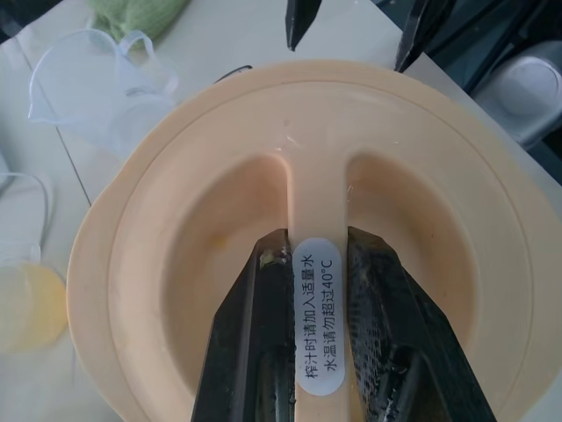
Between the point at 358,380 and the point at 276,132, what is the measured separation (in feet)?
0.223

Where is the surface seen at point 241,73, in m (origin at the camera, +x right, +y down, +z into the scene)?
(-0.012, -0.042, 0.106)

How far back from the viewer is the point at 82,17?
0.450m

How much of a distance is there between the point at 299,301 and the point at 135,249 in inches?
1.90

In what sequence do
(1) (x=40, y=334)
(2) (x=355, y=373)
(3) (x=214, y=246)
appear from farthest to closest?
(1) (x=40, y=334) > (3) (x=214, y=246) > (2) (x=355, y=373)

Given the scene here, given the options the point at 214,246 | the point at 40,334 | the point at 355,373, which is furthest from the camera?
the point at 40,334

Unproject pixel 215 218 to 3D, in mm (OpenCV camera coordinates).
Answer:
(-20, 2, 108)

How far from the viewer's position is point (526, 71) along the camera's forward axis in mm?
411

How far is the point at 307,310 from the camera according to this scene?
8.5cm

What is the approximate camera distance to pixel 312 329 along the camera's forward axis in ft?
0.277

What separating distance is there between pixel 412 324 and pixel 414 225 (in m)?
0.052

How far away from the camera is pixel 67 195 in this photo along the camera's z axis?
38.5cm

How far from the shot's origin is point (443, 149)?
98 millimetres

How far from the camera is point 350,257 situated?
0.280 feet

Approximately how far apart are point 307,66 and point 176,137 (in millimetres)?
44

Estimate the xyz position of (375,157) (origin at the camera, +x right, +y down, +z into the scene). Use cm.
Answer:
(2.8, -1.6, 10.1)

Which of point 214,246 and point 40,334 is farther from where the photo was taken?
point 40,334

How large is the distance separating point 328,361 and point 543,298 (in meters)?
0.059

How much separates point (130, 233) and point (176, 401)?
4.8 cm

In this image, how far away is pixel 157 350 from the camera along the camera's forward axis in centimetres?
9.4

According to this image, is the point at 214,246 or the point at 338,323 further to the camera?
the point at 214,246

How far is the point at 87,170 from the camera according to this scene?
1.274 feet

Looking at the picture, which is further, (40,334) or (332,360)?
(40,334)
